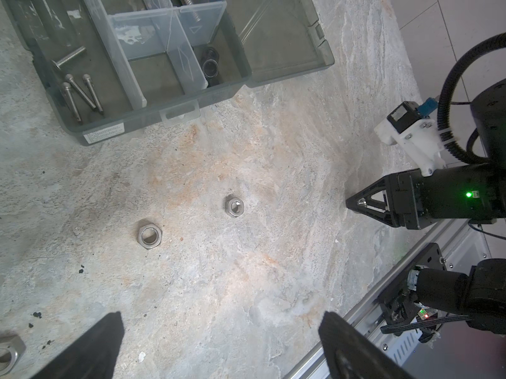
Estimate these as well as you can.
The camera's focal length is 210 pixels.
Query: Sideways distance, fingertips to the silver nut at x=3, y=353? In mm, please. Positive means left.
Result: 183
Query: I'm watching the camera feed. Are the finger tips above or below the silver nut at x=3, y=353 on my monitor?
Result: above
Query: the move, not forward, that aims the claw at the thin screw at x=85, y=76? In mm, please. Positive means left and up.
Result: [135, 96]
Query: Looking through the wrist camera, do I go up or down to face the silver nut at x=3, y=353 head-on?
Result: down
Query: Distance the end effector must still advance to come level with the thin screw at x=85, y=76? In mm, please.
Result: 185
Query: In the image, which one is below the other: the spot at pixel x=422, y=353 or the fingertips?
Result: the spot at pixel x=422, y=353
